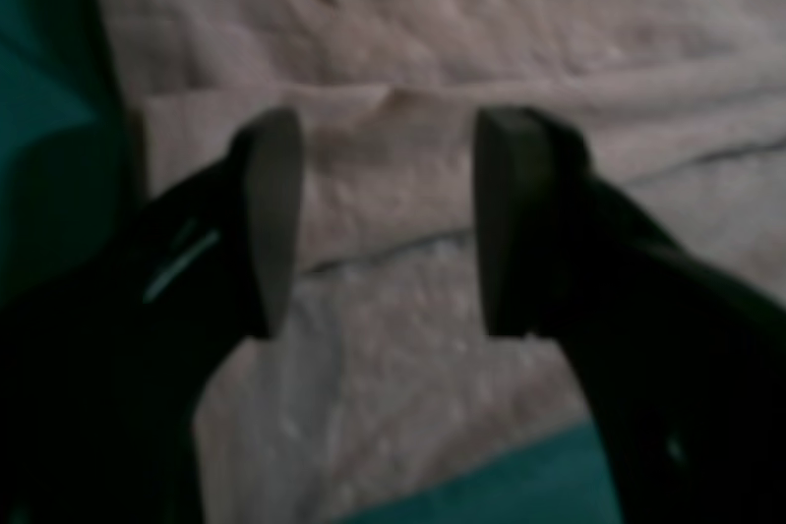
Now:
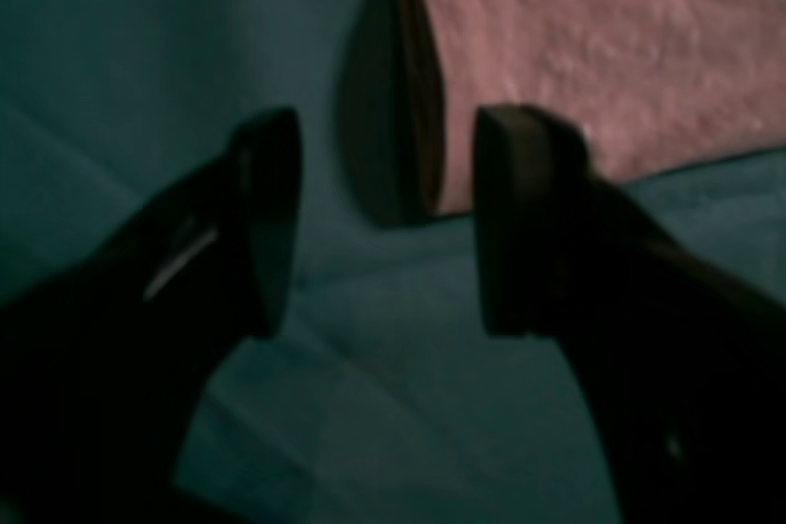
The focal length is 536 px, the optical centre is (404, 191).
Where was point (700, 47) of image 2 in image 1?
hidden
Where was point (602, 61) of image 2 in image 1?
[403, 370]
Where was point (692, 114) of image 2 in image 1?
[511, 399]
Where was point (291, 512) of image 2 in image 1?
out of view
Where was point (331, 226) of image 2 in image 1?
out of view
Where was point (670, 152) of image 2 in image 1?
[489, 442]
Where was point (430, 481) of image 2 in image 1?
out of view
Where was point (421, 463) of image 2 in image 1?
out of view
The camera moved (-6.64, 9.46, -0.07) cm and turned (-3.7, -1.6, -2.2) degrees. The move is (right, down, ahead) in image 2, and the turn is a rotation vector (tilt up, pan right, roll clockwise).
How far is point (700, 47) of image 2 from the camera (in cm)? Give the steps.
Same point in image 1: hidden, so can't triangulate
Depth by eye ≈ 19.9 cm
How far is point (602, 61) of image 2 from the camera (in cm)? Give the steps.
Same point in image 1: (403, 370)
Lens distortion: small
Without the rotation = (403, 370) rotated by (3.7, 1.6, 2.2) degrees = (412, 332)
Shift in y = 332 - 61 = 271 px
Pixels from centre = 332 - 191 = 141 px
Depth = (focal length · move down - pixels from centre · move ahead) / shift = (536 · 9.46 - 141 · (-0.07)) / 271 = (5070.56 - (-9.87)) / 271 = 5080.43 / 271 = 18.7 cm
